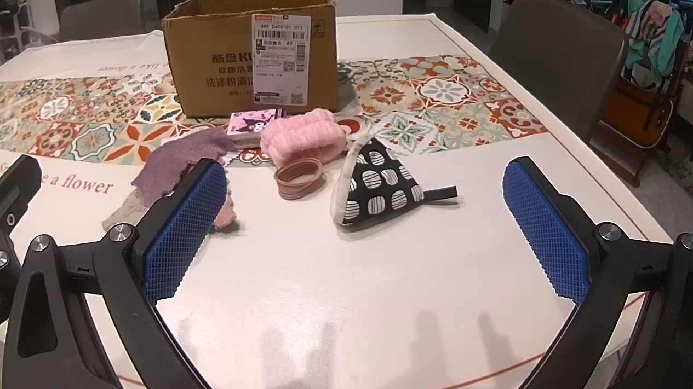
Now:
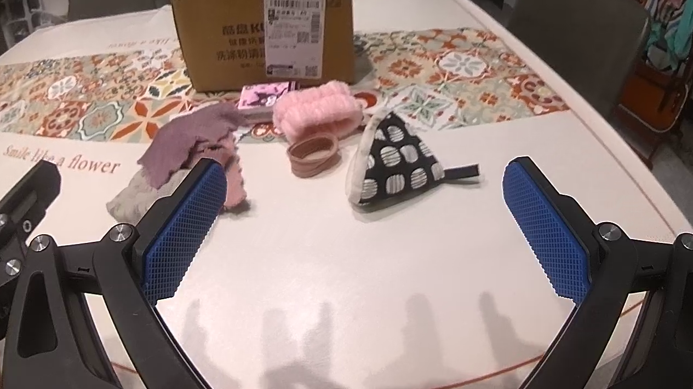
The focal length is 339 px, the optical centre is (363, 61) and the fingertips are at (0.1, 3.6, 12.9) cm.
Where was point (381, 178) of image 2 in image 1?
[363, 200]
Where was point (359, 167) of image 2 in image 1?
[342, 190]
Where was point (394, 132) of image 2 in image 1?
[375, 156]
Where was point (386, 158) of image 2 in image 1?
[367, 181]
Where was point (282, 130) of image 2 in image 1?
[269, 155]
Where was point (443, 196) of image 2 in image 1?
[423, 216]
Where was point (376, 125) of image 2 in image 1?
[358, 150]
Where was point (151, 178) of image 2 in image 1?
[145, 199]
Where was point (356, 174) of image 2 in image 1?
[340, 196]
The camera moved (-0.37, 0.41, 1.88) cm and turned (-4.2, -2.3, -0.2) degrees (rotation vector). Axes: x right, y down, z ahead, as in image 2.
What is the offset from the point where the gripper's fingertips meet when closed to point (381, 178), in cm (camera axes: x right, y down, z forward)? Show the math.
Match in image 1: (363, 200)
Lens distortion: small
With the camera's turn undone = (363, 200) rotated by (4.2, 2.3, 0.2) degrees = (376, 172)
Shift in y = 172 - 178 = -6 px, too small to triangulate
Depth by eye: about 26.0 cm
Right of the camera: about 1.4 cm
Down from the camera: about 9.4 cm
From the fingertips = (right, down, depth) - fingertips = (1.4, 9.4, 26.0) - (0.1, 3.6, 12.9) = (1.3, 5.8, 13.1) cm
Would the fingertips close on that exact spot? no
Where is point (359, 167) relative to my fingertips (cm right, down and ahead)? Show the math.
Match in image 1: (342, 190)
Lens distortion: small
With the camera's turn undone = (342, 190) rotated by (4.2, 2.3, 0.2) degrees = (356, 162)
Shift in y = 162 - 167 = -5 px, too small to triangulate
Depth by eye: about 25.9 cm
Right of the camera: about -0.4 cm
Down from the camera: about 8.4 cm
From the fingertips = (right, down, depth) - fingertips = (-0.4, 8.4, 25.9) - (0.1, 3.6, 12.9) = (-0.5, 4.8, 13.0) cm
Would the fingertips close on that exact spot? no
